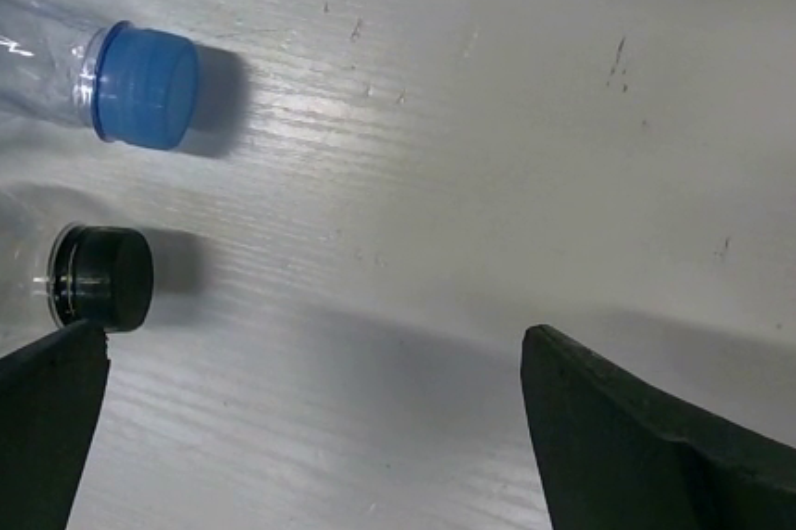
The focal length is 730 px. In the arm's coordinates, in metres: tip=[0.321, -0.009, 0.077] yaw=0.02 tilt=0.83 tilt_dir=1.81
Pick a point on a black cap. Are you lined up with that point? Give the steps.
Black cap: pixel (102, 271)
Going straight down, the gripper lands at: (371, 297)
Error right in the image ~ -0.066 m
Error up in the image ~ 0.009 m
Image right, in the arm's axes = (cos(yaw), sin(yaw)) = (cos(0.02), sin(0.02)) = (1.000, 0.020)
Image up, in the arm's axes = (-sin(yaw), cos(yaw)) = (-0.020, 1.000)
Move = error right * image right + error up * image up = -0.066 * (1.000, 0.020) + 0.009 * (-0.020, 1.000) = (-0.066, 0.008) m
Goal = tip + move = (0.321, -0.009) + (-0.066, 0.008) = (0.255, -0.001) m
Distance to move = sqrt((-0.066)**2 + 0.008**2) = 0.066 m
Lined up (within 0.02 m)? 0.066 >= 0.02, so no
